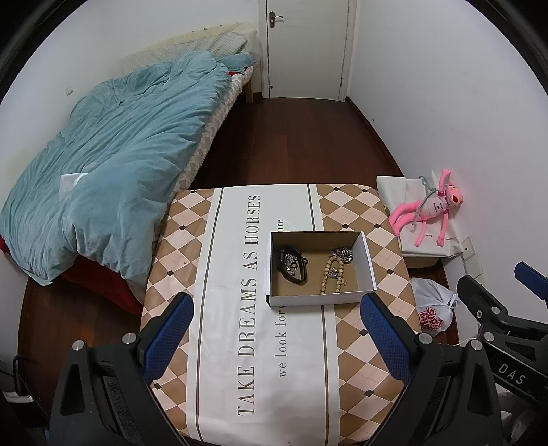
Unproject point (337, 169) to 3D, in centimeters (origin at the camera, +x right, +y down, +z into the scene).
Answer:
(39.4, -40.2, 124.8)

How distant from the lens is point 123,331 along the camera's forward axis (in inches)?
28.02

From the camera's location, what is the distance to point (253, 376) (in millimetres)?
292

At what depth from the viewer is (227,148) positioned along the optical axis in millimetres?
1378

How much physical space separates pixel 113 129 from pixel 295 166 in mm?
1046

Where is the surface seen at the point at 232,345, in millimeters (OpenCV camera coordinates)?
(-74, 194, 323)

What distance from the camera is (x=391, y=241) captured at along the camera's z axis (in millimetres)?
434

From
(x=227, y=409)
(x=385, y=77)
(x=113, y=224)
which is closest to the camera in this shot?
(x=227, y=409)

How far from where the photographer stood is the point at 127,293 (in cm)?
45.5

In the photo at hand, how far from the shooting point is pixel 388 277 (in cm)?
38.7

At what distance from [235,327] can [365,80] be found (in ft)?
6.669

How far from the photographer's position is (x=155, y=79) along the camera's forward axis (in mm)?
1096

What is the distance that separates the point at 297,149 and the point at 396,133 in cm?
69.9

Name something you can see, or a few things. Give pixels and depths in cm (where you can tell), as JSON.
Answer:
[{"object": "closed door", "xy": [304, 48]}, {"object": "silver chain", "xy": [342, 254]}, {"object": "teal duvet", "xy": [112, 165], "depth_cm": 36.8}, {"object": "white cardboard box", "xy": [366, 264], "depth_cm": 34.2}, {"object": "wooden bead string", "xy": [330, 274]}]

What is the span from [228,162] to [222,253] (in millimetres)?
1016

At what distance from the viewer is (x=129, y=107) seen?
0.822 meters

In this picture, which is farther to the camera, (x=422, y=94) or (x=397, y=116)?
(x=397, y=116)

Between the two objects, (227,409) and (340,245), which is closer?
(227,409)
